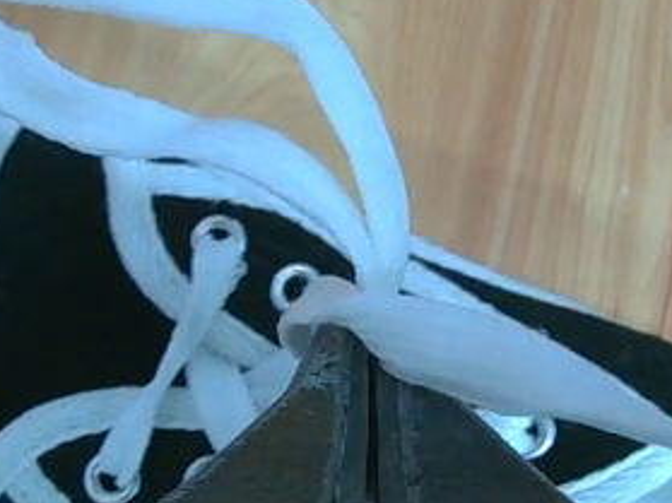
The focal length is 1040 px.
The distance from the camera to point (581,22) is 26.7 centimeters.
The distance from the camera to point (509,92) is 25.6 centimeters.
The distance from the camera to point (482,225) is 24.8 centimeters.
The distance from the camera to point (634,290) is 26.0 centimeters.
